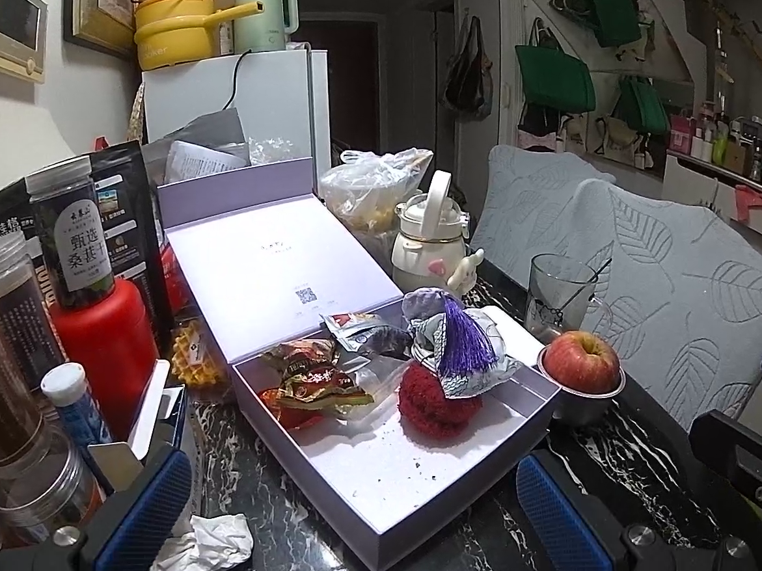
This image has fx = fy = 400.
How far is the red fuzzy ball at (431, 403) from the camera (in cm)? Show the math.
Real size ≈ 7.1 cm
Edge pixels: (400, 386), (467, 424)
Size in the image = √((467 − 400)² + (424 − 386)²) = 77 px
Distance from the camera = focal length × real size ÷ size in the image = 400 × 7.1 ÷ 77 = 36.9 cm
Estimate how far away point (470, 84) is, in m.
1.907
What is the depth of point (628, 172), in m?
1.756
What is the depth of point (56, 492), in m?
0.183
